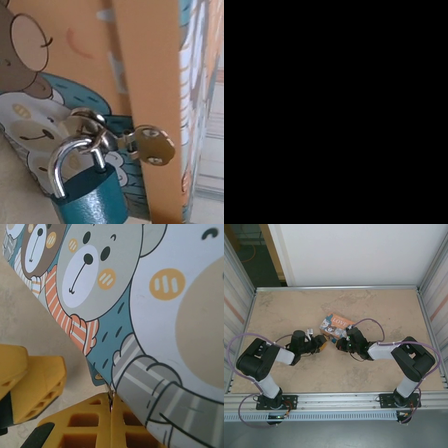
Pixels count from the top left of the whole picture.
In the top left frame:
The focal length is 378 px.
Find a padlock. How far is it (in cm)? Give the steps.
Position in the image: (89, 205)
Edges: (54, 204), (116, 177)
Span in pixels = √((116 − 54)² + (204 − 177)²) = 68 px
True span ≈ 2.3 cm
Distance from the camera = focal length × true span ÷ span in pixels = 378 × 2.3 ÷ 68 = 12.8 cm
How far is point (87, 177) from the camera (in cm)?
13.0
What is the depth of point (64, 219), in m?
0.13
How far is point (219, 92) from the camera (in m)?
0.72
